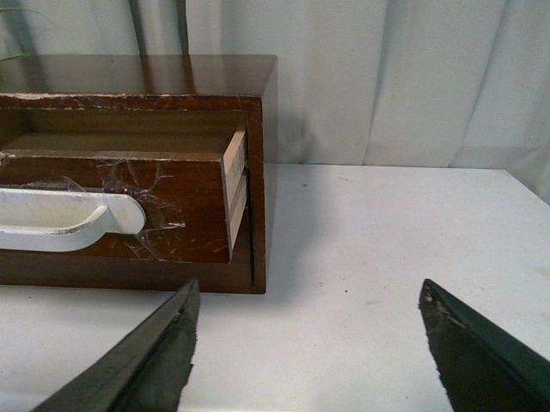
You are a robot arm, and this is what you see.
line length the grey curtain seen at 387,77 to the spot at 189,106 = 16.4 in
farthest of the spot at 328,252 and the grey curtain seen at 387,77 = The grey curtain seen at 387,77
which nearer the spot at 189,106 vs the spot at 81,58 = The spot at 189,106
